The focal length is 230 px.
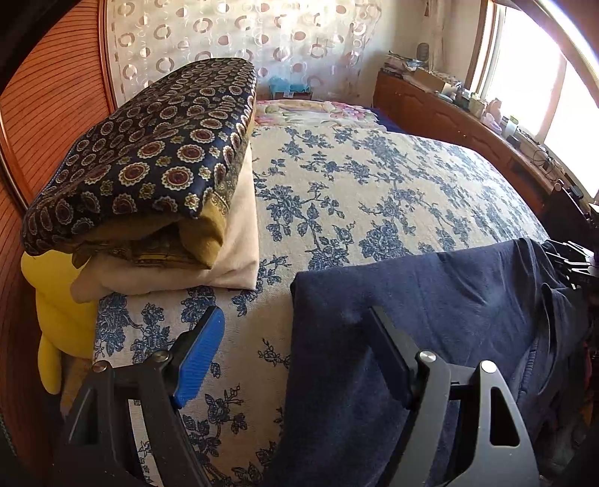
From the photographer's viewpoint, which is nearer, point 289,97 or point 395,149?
point 395,149

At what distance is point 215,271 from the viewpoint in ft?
0.455

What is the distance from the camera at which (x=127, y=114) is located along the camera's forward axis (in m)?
0.140

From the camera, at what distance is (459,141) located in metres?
1.105

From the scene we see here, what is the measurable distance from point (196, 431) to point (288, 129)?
1.151 ft

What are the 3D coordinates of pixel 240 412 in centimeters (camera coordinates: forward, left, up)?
(10.3, 2.9, -8.6)

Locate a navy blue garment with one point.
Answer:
(431,310)

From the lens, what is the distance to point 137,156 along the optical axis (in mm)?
90

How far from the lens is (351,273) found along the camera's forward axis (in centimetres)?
14.4

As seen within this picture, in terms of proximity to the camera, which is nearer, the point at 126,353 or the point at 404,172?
the point at 126,353

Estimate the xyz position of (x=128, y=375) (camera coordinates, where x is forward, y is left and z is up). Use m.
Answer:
(0.060, 0.060, -0.045)

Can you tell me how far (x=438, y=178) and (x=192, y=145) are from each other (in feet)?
1.005

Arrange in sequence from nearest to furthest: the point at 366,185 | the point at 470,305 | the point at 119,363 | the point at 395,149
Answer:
1. the point at 119,363
2. the point at 470,305
3. the point at 366,185
4. the point at 395,149

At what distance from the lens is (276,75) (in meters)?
1.491

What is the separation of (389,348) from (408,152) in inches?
12.86

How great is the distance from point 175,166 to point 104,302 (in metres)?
0.120

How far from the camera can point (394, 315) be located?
12.5cm

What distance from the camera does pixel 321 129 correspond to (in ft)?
1.025
